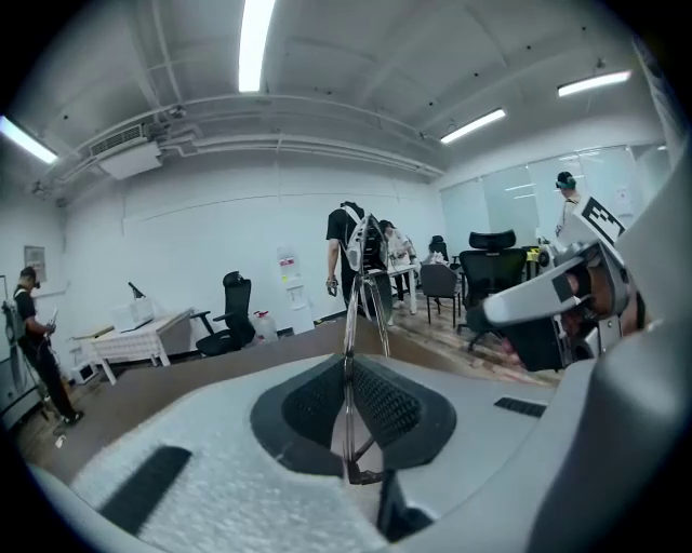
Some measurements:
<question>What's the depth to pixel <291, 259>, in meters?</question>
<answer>Its depth is about 2.172 meters.</answer>
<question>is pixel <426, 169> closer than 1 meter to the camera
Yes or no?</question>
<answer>no</answer>
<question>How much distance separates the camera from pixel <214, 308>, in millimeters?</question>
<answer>Close to 1837 millimeters.</answer>
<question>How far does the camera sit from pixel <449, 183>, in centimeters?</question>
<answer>Looks like 325.0 centimeters.</answer>
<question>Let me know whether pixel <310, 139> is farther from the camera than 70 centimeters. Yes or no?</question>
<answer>yes</answer>
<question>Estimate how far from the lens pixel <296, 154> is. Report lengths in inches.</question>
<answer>About 90.1 inches.</answer>
